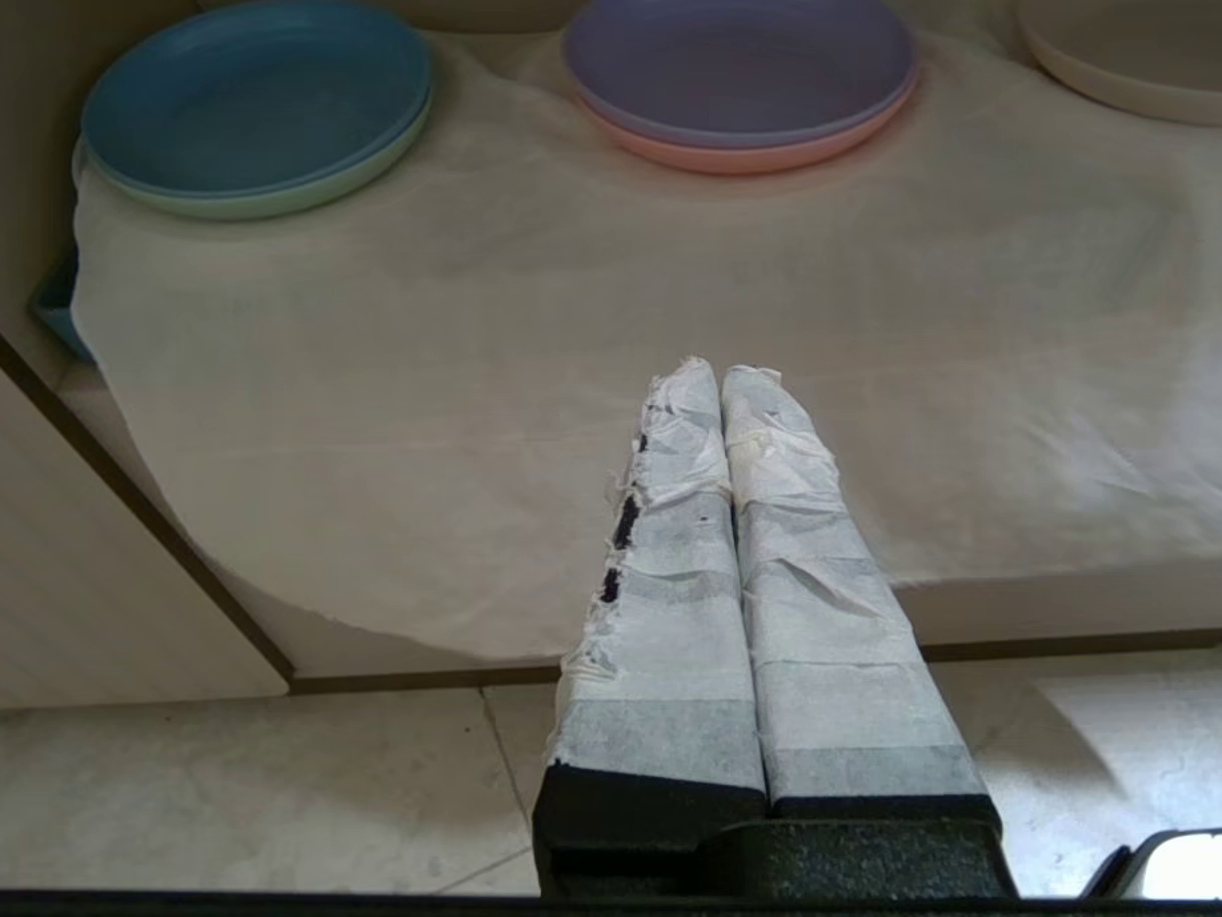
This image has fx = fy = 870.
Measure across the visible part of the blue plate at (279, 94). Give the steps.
True size ≈ 19.5 cm
Edge pixels: (83, 130), (429, 67)
Apparent size = √((429 - 83)² + (130 - 67)²) = 352 px
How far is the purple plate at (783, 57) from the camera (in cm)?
50.1
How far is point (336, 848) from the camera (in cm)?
70.9
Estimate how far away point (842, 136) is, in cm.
44.2
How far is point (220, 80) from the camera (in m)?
0.54
